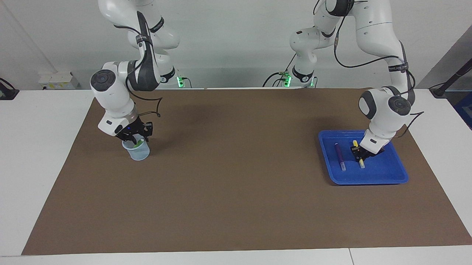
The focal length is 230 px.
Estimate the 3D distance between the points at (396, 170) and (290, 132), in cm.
47.0
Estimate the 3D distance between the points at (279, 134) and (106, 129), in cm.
71.3
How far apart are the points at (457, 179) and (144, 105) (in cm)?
147.2
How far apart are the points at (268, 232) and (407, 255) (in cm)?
48.6
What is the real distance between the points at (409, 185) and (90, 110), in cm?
149.5
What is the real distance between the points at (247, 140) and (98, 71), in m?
0.641
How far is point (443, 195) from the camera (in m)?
0.920
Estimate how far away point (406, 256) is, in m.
0.786
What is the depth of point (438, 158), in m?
1.021
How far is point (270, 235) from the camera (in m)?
0.818
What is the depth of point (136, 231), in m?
0.817
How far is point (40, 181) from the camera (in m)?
0.917
